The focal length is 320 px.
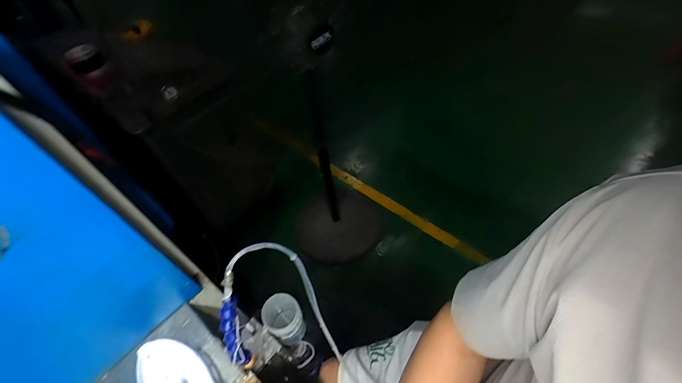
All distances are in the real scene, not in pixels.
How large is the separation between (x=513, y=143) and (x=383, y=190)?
82.6 centimetres

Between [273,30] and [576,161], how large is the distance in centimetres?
141.9

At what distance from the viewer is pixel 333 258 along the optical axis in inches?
68.85

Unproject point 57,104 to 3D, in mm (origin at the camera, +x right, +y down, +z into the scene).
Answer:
(-377, -117, 431)

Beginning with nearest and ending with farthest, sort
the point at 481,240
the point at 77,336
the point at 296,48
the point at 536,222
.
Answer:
the point at 77,336 → the point at 296,48 → the point at 536,222 → the point at 481,240

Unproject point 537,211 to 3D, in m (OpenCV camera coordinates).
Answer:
(0.993, 0.103, 1.634)

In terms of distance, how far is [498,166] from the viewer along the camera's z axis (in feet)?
5.022

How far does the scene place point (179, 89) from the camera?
1.301m

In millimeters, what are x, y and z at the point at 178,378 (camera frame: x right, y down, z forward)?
(-267, 309, 532)

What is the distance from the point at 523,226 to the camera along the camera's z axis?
172.2cm

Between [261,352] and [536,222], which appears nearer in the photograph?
[261,352]

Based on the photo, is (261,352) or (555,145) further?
(555,145)

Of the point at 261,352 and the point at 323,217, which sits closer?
the point at 261,352

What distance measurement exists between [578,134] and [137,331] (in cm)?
163.3

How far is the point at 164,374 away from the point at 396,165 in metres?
1.473

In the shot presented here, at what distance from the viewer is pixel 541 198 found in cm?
156.0

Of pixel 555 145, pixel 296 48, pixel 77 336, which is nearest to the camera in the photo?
pixel 77 336

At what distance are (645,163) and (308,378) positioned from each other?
6.646 ft

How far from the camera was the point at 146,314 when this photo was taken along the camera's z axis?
0.593m

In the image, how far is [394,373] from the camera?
23.53 inches

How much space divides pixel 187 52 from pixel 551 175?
5.427 feet

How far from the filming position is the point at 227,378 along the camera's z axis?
537 mm

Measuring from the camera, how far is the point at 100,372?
1.843 ft
